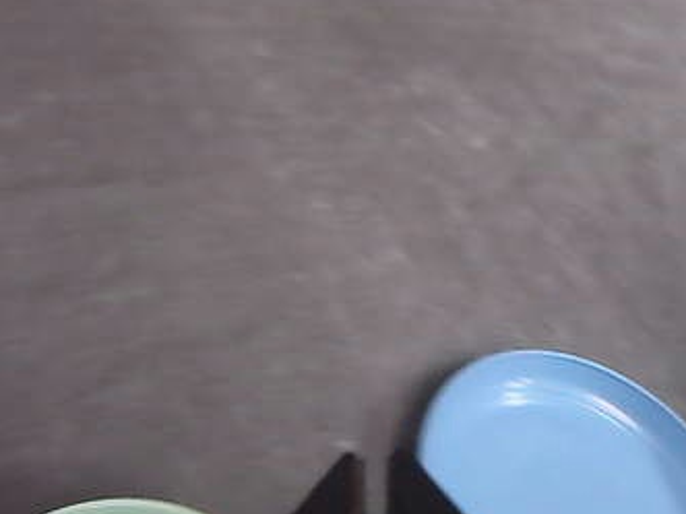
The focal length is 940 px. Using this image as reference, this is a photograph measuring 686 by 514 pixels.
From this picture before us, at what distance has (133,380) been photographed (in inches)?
18.71

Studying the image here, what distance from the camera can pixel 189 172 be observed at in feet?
1.94

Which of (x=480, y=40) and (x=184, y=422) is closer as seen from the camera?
(x=184, y=422)

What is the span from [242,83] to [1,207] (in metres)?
0.21

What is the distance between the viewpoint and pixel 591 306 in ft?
2.10

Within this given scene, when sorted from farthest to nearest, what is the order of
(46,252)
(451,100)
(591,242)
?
(451,100), (591,242), (46,252)

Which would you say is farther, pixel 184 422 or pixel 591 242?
pixel 591 242

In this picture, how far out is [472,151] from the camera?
715 millimetres

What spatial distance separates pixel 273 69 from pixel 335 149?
87 millimetres

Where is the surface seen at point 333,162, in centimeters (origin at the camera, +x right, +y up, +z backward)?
(-0.6, 6.6, -64.6)

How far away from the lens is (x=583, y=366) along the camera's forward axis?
1.850ft

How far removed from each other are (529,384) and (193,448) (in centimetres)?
20.7

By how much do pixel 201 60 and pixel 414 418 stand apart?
12.10 inches

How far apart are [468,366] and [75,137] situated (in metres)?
0.27

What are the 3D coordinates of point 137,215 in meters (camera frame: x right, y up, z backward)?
(-0.120, 0.024, -0.551)

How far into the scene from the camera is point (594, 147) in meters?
0.78

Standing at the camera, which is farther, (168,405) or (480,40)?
(480,40)

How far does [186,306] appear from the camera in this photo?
0.52 metres

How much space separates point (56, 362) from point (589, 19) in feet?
2.23

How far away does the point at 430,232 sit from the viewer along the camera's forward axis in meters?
0.63

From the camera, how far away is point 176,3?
705 mm

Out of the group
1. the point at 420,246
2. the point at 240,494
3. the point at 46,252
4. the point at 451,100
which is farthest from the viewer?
the point at 451,100

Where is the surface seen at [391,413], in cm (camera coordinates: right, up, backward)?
(2.7, -8.7, -51.8)
